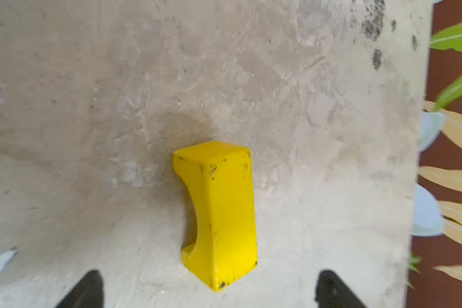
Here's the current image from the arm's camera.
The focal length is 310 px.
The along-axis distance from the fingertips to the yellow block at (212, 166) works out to 4.8cm.
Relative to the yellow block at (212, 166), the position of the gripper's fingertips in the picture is lower.
